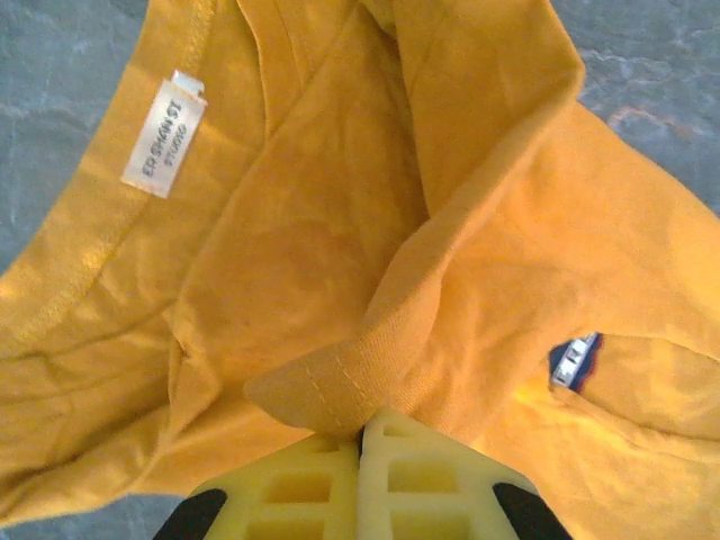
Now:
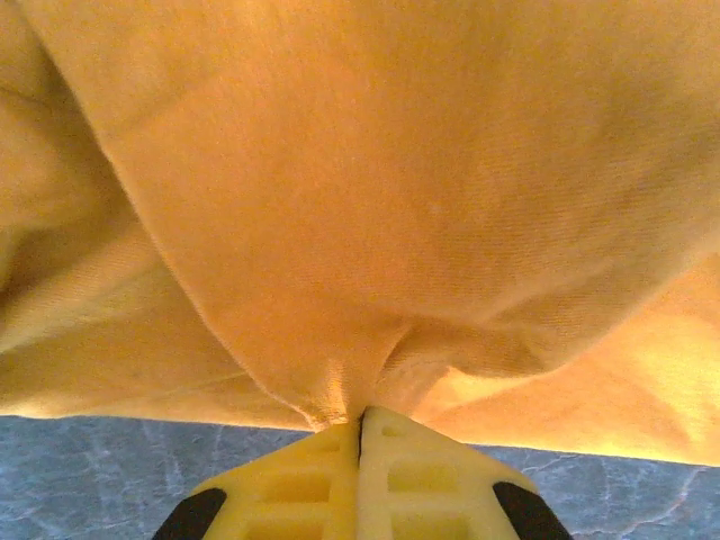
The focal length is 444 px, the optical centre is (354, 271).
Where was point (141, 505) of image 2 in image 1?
out of view
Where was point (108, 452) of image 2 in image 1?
[144, 520]
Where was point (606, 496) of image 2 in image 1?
out of view
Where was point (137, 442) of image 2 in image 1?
[163, 515]
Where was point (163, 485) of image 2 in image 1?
out of view
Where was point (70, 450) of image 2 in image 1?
[122, 518]
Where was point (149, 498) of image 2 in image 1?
out of view
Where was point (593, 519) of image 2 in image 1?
out of view
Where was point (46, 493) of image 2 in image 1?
out of view
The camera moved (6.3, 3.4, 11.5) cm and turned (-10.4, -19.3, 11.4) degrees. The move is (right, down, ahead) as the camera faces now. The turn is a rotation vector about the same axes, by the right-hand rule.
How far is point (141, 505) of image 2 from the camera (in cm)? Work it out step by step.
Match in image 1: out of view, so can't triangulate
Estimated depth ≈ 12.2 cm
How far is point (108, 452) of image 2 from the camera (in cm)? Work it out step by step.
Match in image 1: (144, 520)
Lens distortion: small
With the camera's turn undone = (144, 520) rotated by (10.4, 19.3, -11.4) degrees = (353, 426)
Parallax in x = 353 − 108 = 245 px
Pixels from centre = 353 − 354 = -1 px
Depth = (focal length × move right − pixels from centre × move ahead) / parallax = (444 × 6.3 − (-1) × 11.5) / 245 = (2797.2 − (-11.5)) / 245 = 2808.7 / 245 = 11.5 cm
